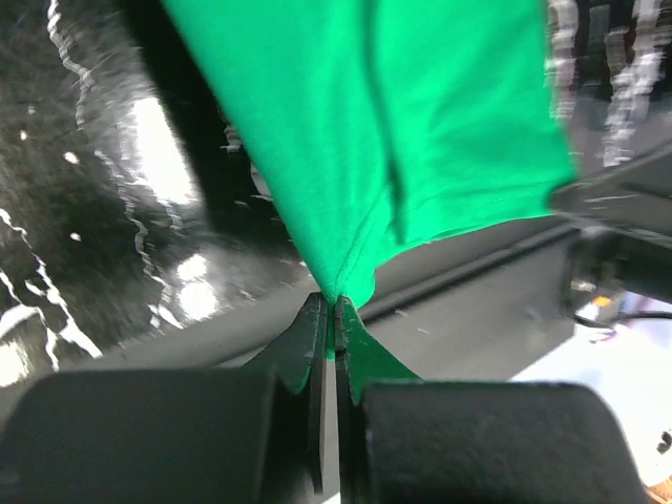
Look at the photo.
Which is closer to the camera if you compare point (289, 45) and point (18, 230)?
point (18, 230)
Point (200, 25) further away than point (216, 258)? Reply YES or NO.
NO
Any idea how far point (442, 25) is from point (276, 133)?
approximately 0.12 m
